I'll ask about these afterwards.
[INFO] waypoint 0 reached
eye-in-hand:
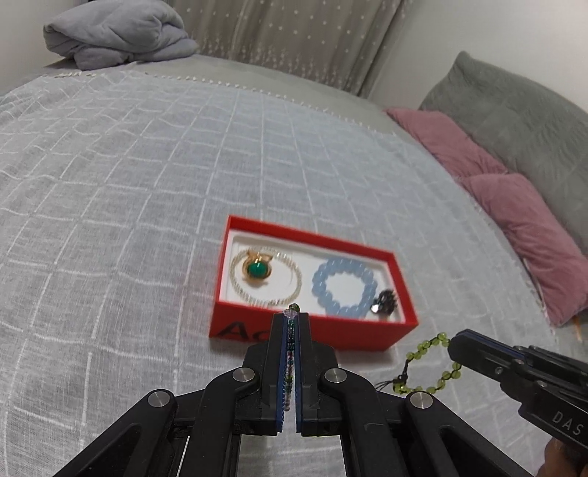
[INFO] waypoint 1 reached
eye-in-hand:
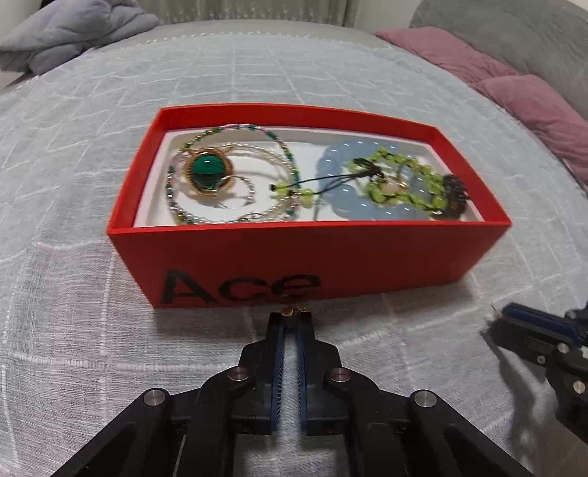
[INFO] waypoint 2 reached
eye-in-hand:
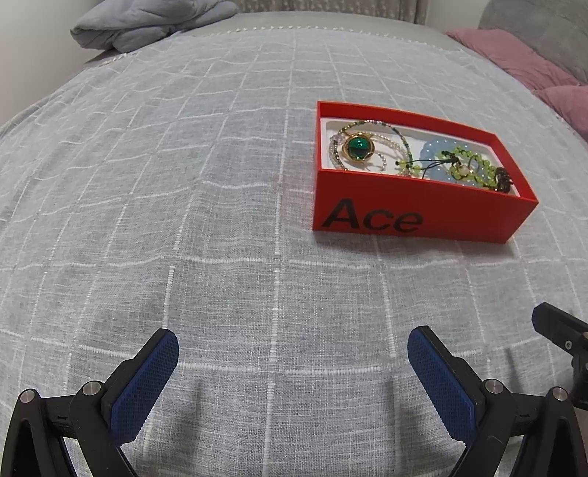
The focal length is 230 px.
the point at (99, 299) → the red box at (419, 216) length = 0.232m
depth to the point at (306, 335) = 0.138m
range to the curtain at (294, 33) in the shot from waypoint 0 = 1.434m
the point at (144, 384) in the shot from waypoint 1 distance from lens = 0.082m
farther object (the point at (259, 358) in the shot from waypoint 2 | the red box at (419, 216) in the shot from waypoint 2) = the red box at (419, 216) in the shot from waypoint 2
